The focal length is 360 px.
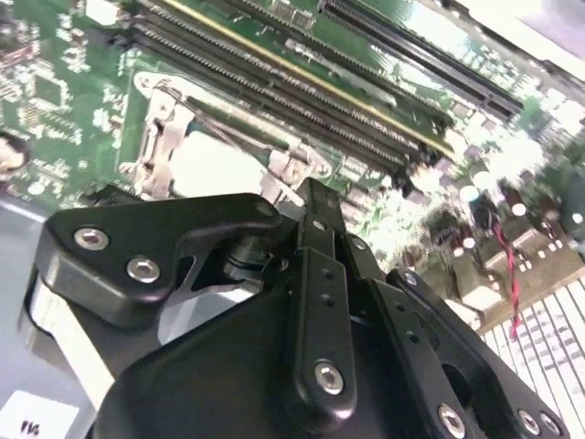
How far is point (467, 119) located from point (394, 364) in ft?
0.408

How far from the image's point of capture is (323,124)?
6.70 inches

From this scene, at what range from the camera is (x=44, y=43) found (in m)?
0.164

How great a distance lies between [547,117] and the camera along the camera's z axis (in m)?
0.154

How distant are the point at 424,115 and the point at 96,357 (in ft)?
0.463

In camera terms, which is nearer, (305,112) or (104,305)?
(104,305)

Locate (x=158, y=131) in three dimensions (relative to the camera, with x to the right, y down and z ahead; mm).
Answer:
(-66, -43, 180)

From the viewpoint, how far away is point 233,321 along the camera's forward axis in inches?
2.96

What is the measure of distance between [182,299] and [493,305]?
169 mm

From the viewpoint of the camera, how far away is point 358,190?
188 mm

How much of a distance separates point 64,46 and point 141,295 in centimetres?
15.5

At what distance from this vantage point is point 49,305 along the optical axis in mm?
72

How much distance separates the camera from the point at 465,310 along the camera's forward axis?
197 millimetres

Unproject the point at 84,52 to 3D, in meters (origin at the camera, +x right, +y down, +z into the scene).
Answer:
(-0.095, -0.075, 0.165)

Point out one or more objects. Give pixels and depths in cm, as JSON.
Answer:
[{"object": "cpu", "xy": [215, 169], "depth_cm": 18.7}]

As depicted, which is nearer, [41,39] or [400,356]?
[400,356]

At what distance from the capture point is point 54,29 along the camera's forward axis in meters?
0.160

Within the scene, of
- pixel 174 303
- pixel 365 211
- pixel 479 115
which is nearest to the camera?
pixel 174 303
